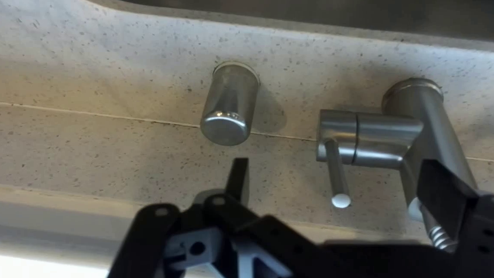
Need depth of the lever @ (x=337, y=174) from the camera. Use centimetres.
Approximately 19.3 centimetres
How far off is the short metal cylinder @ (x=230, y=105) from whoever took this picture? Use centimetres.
Approximately 25.6 centimetres
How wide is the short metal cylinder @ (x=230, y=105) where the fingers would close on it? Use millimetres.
Approximately 41 millimetres
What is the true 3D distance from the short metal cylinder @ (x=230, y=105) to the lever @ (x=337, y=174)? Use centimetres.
Approximately 10.8 centimetres
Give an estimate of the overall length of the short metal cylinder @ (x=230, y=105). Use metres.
Approximately 0.077 metres
